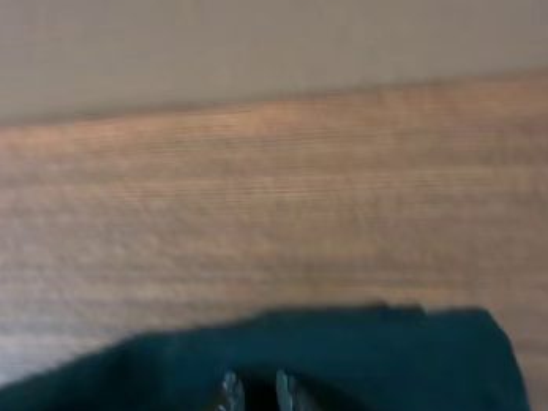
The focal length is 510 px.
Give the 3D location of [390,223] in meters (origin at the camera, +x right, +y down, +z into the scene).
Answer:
(0.040, 0.006, 0.174)

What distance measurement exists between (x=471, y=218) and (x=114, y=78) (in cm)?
14.5

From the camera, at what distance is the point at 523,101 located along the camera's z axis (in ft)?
0.65

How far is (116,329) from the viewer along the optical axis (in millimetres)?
163

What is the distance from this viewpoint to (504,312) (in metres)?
0.15

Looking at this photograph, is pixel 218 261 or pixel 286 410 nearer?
pixel 286 410

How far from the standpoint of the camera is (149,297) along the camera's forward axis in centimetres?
16.8

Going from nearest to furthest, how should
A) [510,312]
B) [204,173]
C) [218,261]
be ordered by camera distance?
[510,312] < [218,261] < [204,173]

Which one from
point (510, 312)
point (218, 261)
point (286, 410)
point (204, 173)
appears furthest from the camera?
point (204, 173)

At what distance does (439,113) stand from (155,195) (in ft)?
0.38

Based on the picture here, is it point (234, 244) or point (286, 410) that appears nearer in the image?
point (286, 410)

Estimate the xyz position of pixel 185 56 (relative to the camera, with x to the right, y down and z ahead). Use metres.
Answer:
(-0.034, -0.057, 0.196)

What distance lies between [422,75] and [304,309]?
0.354 feet

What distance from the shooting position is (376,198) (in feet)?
0.59

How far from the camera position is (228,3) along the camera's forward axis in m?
0.18

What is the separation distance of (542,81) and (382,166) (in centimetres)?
7.7

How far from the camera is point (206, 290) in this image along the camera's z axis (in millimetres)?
167

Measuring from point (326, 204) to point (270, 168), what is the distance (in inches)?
1.07

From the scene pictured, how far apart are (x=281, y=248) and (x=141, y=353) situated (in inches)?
2.22

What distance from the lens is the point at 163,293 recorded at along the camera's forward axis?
16.9 cm

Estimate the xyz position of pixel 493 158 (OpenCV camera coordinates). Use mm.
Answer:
(80, -17, 185)

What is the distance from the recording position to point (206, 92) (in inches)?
8.35
